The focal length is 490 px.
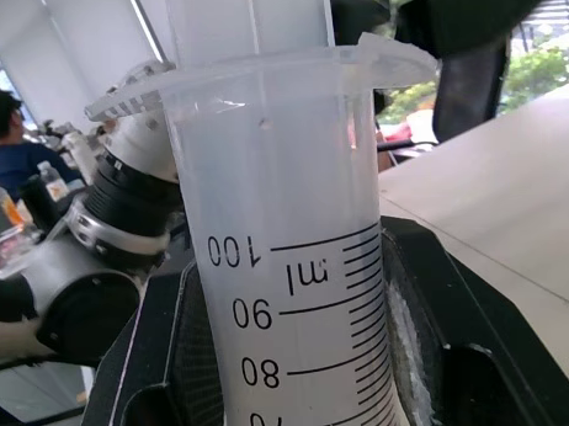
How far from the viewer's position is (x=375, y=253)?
80mm

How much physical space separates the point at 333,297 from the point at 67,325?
0.251m

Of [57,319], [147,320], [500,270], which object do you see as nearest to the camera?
[147,320]

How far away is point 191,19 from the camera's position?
7.5 centimetres

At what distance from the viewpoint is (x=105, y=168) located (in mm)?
290

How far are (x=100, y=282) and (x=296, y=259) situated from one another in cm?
24.1

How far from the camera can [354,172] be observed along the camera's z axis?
0.250ft

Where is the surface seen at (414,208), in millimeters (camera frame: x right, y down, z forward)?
(154, -5, 594)

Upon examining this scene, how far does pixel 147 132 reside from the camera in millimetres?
275

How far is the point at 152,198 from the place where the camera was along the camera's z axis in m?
0.290

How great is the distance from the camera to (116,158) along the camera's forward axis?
0.283 metres

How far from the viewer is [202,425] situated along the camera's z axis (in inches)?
2.65

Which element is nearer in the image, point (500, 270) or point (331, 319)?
point (331, 319)

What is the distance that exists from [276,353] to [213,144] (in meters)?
0.034

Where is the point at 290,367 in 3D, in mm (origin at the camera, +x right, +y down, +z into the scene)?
(1, 25, 77)

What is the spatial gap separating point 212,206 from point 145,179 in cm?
22.1

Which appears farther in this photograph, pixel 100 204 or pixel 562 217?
pixel 562 217

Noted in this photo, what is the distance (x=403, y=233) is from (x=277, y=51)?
3.5cm

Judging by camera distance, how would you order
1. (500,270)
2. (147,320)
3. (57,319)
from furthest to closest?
(500,270) > (57,319) > (147,320)

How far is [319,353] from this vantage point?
3.02 inches

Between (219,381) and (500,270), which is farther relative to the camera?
(500,270)

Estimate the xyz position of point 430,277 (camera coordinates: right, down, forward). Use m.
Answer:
(0.021, 0.009, 0.071)

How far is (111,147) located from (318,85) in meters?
0.241
